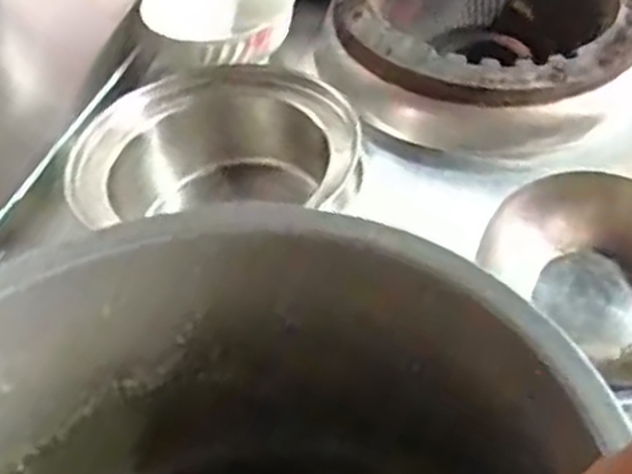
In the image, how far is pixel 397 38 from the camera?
1009mm

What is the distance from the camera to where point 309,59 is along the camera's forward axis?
1231 mm

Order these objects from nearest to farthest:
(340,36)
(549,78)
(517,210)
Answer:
(517,210), (549,78), (340,36)

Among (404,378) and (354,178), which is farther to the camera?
(354,178)

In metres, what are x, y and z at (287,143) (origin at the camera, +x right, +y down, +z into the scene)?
(-0.033, -0.117, 1.054)

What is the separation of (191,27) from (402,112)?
13.60 inches

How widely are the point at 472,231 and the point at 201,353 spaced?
37.0cm

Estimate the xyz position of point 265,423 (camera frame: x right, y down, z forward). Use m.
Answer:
(-0.040, 0.160, 0.779)

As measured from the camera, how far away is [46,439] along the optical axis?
77.7 cm

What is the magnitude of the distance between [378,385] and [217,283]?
6.43 inches

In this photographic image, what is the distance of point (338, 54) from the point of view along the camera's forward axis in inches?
42.44

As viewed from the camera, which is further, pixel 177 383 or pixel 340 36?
pixel 340 36

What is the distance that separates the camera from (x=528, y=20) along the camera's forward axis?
128.0 cm

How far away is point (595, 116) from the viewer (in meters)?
1.001

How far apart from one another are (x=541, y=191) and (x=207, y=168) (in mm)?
459

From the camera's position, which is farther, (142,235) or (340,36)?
(340,36)

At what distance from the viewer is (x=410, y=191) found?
0.996 m

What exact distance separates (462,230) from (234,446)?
37.1 cm

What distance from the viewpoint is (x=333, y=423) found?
2.516 feet

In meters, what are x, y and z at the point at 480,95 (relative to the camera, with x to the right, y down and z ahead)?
(0.191, -0.164, 0.955)

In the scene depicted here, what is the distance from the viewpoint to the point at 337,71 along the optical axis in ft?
3.538

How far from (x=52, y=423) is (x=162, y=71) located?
18.40 inches

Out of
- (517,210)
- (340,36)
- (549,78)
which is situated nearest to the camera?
(517,210)
